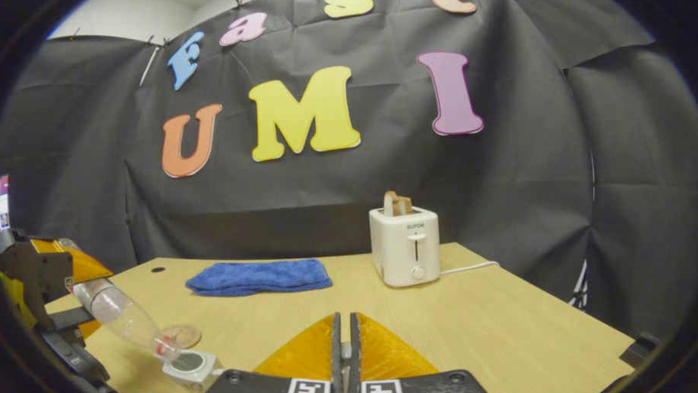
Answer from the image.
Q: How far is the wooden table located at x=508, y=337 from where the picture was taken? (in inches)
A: 9.0
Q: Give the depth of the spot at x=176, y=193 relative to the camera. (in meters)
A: 0.792
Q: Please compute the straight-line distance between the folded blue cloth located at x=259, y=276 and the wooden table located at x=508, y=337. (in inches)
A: 21.0
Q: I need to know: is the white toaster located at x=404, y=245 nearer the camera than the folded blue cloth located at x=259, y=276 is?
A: yes
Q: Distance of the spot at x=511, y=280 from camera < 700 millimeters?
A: yes
